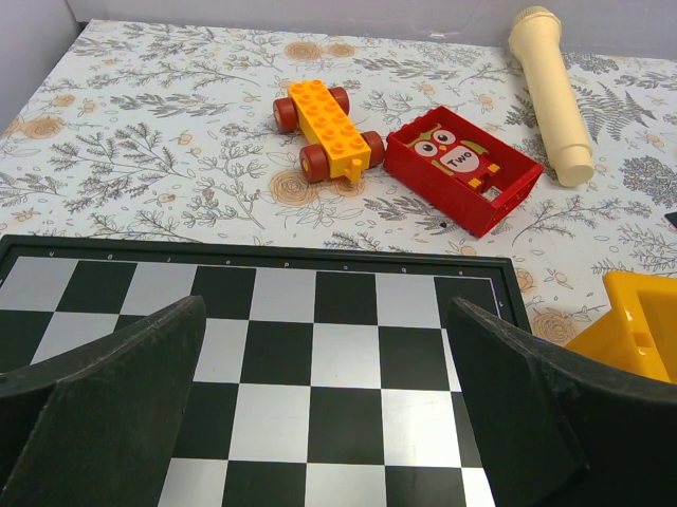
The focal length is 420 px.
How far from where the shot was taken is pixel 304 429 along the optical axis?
0.639 ft

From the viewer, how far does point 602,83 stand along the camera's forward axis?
43.0 centimetres

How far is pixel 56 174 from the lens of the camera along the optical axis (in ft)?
1.029

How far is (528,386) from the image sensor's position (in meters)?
0.089

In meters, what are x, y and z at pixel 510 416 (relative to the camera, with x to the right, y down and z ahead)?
(0.043, 0.038, 0.098)

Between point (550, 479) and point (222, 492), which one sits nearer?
point (550, 479)

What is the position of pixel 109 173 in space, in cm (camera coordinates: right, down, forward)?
(-17.1, -6.4, 31.7)

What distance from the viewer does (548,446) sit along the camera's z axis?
0.267ft

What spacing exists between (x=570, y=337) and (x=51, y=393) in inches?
10.68

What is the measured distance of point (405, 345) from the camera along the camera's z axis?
22.3cm

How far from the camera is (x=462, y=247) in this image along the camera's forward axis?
0.291m

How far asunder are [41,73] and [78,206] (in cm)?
23.3

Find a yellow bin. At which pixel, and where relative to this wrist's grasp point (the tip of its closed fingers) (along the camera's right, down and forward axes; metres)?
[636,327], offset (0.130, 0.012, 0.022)

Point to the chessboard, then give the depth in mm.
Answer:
(339, 370), 213 mm

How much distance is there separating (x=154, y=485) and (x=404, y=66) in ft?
1.414

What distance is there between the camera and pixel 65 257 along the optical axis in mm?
246

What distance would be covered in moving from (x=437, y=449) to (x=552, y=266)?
16.3 cm

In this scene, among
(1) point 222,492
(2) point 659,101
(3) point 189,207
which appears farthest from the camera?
(2) point 659,101

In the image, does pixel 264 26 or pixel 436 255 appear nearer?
pixel 436 255
